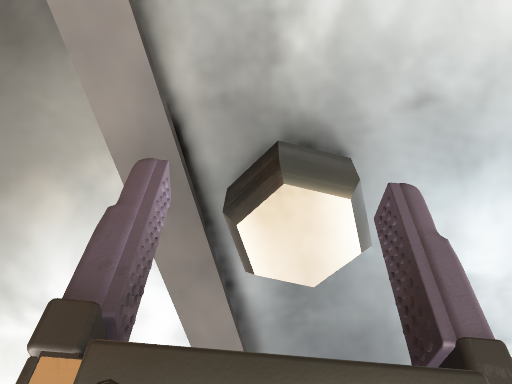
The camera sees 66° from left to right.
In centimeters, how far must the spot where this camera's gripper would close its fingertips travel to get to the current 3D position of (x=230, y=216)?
4.7

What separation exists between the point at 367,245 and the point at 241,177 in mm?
65

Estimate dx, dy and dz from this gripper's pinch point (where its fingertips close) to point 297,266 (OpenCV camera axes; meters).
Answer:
(0.012, 0.034, 0.048)

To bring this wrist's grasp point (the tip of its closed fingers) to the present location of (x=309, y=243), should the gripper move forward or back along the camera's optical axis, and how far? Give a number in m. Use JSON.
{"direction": "forward", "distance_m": 0.042}

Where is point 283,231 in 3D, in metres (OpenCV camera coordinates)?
(0.012, 0.017, 0.170)

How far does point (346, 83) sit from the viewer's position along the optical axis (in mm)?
168

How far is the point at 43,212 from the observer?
20.5 centimetres

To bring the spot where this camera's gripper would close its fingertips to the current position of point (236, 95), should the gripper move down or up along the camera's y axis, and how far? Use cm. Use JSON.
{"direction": "up", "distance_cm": 4.1}

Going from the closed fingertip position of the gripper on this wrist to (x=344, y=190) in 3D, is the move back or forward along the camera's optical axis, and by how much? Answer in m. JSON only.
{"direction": "forward", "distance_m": 0.032}

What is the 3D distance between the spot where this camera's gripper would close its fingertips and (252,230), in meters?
0.044

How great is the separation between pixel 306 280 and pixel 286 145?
62 mm

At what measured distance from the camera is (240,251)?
0.597 ft

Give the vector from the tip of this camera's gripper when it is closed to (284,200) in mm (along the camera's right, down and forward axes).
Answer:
(5, 4, 32)

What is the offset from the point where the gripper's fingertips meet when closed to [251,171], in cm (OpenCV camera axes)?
(-0.9, -0.9, 5.1)

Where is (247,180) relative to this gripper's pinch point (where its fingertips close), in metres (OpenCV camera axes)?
(-0.010, -0.005, 0.047)

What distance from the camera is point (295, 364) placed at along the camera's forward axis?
6.7cm

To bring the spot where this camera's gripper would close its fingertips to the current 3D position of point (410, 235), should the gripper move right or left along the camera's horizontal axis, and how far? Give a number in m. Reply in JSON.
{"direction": "right", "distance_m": 0.035}

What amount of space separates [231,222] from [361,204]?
56 mm

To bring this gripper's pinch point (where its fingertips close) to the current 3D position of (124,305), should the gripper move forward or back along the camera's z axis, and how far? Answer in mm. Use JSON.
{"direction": "back", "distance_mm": 44}

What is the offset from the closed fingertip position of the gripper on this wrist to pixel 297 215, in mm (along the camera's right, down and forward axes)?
(11, 10, 35)
